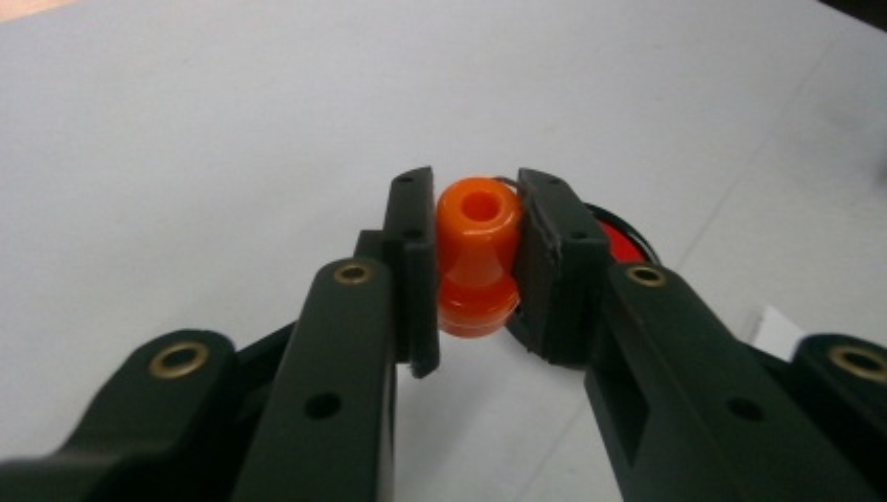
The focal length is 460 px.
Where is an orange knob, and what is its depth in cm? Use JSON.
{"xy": [478, 203], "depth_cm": 10.4}
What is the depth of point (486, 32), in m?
0.267
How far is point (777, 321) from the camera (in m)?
0.184
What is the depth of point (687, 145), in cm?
24.2
